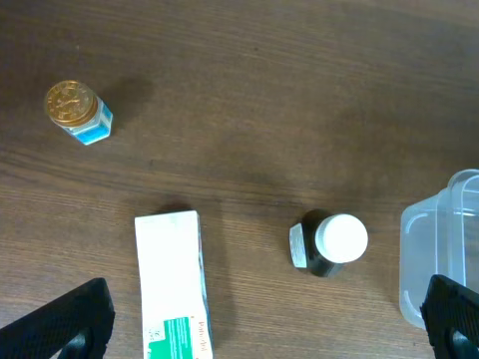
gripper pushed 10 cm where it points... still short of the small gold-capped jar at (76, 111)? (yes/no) yes
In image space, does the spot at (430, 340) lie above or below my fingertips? In the shot, the spot at (430, 340) is below the fingertips.
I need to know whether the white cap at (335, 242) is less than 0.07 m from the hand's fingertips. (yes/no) no
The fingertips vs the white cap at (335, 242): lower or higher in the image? In the image, the fingertips appear lower than the white cap at (335, 242).
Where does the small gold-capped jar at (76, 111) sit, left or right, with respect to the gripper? The small gold-capped jar at (76, 111)? left.
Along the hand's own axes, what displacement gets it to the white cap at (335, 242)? The gripper should go 4.0 cm right, 5.1 cm down and 9.2 cm forward.
